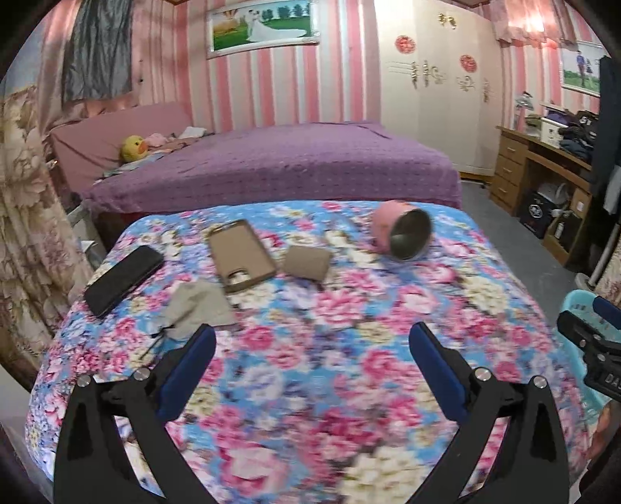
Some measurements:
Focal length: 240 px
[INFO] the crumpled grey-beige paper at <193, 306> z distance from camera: 0.24 meters
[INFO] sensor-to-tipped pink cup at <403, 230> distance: 0.34 meters
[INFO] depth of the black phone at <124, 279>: 0.28 meters
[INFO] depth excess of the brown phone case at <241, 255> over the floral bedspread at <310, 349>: 0.12 meters
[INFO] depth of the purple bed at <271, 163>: 0.93 meters
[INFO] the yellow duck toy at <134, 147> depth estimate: 1.32 meters
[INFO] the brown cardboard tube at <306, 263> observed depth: 0.29 meters
